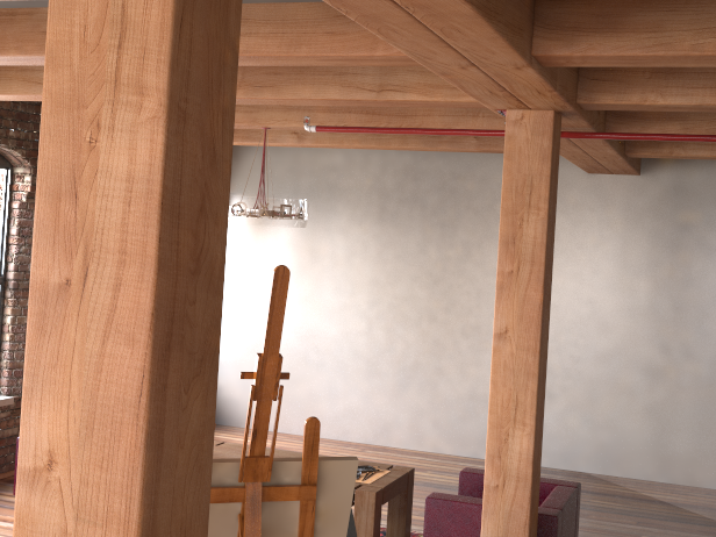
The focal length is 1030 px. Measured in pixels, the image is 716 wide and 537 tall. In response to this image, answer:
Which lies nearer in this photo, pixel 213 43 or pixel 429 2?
pixel 213 43

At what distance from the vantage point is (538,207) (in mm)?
6137

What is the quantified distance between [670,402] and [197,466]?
29.3ft

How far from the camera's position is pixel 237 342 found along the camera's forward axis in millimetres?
12022

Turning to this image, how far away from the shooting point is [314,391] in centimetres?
1170

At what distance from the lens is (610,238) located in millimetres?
10562

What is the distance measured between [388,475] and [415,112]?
9.02ft

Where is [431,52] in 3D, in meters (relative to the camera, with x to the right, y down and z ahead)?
(0.33, -0.96, 4.56)

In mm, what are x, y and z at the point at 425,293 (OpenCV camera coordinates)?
(743, 270, 11245)

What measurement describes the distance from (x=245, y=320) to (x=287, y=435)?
1405 millimetres

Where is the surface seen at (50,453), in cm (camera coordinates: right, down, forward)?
(-61, 37, 207)

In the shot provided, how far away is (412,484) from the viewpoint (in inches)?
306

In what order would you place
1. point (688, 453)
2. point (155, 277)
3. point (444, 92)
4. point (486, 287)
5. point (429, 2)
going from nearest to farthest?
point (155, 277)
point (429, 2)
point (444, 92)
point (688, 453)
point (486, 287)

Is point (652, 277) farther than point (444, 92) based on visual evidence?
Yes

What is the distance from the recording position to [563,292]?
35.2 feet

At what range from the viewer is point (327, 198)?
11.6 metres

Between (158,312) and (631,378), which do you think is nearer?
(158,312)

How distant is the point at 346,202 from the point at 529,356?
565 centimetres

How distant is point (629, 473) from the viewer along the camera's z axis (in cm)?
1052

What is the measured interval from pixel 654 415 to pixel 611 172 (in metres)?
2.49

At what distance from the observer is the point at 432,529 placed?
6.72 m

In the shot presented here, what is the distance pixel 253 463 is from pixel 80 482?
3.27 ft

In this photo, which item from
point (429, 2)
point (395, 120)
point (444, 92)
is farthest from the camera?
point (395, 120)
